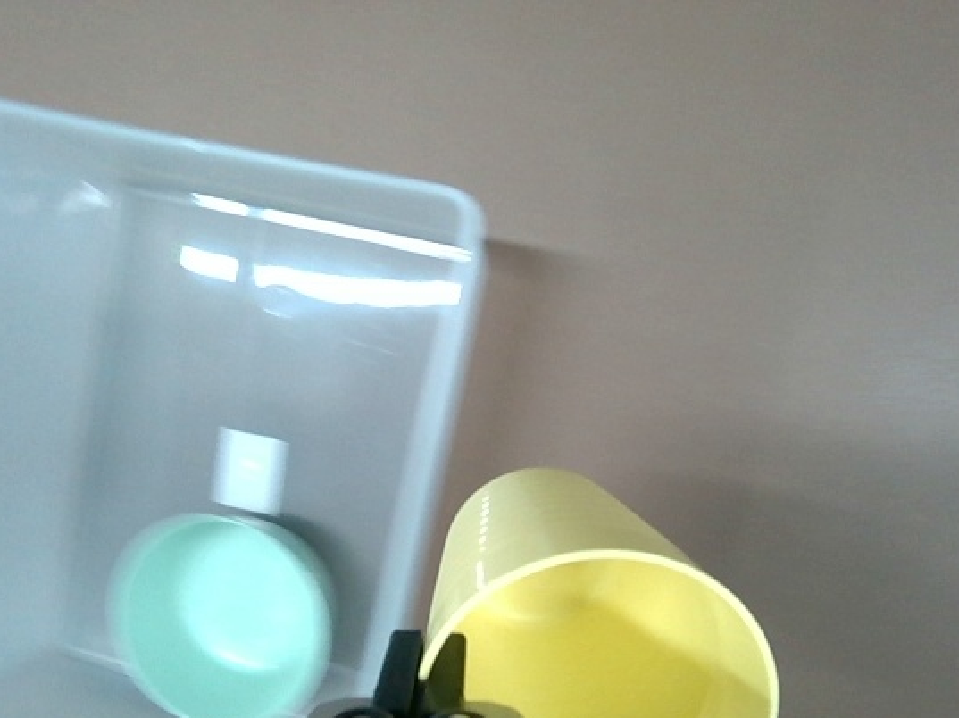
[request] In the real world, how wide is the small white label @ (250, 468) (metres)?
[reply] approximately 0.043m
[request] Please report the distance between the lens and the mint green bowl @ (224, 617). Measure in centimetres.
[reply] approximately 41.9cm
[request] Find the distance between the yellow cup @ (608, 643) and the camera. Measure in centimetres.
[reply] approximately 21.1cm
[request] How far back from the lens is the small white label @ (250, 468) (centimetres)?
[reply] approximately 41.0cm
